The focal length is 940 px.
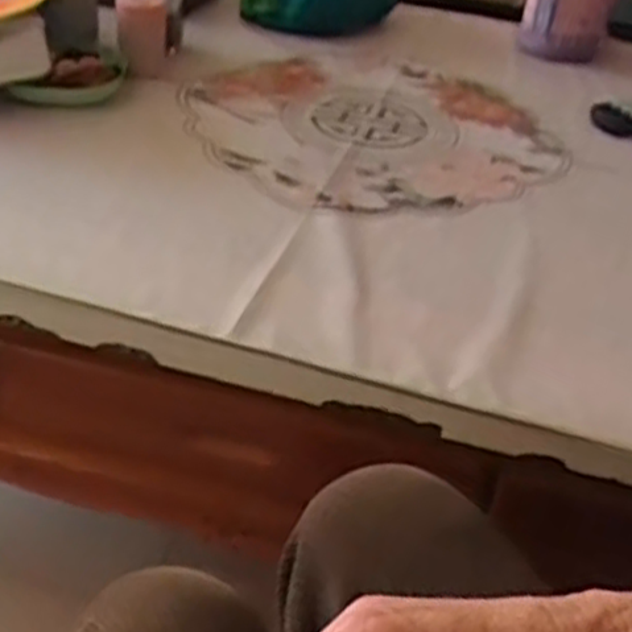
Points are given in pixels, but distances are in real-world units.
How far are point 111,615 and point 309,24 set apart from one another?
3.204ft

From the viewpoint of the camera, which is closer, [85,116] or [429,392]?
[429,392]

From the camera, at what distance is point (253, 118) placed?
0.96m

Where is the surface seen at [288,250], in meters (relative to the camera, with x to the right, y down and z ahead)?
(-0.022, -0.051, 0.734)

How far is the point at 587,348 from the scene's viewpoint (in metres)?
0.64

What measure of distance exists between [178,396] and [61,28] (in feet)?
1.69

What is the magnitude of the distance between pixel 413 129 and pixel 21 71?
398 mm

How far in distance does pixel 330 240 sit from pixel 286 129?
22.6 cm

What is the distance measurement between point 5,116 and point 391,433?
1.656 feet

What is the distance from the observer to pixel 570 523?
0.68 metres

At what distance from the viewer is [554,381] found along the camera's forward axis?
0.62 meters

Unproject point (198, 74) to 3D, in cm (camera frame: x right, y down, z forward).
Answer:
(-12.9, -26.5, 103.5)

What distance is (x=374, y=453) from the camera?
675mm

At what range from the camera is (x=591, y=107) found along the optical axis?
1064 millimetres

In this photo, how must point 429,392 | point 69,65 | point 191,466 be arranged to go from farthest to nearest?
point 69,65 > point 191,466 > point 429,392

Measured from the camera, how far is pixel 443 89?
3.614 ft

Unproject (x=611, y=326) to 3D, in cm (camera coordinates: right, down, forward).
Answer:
(21.2, 0.8, 68.2)

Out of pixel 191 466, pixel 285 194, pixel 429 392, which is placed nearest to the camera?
pixel 429 392

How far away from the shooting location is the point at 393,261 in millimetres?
766

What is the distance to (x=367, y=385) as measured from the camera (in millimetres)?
622

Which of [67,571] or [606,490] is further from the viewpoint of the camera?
[67,571]

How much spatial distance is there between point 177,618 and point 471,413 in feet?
0.88
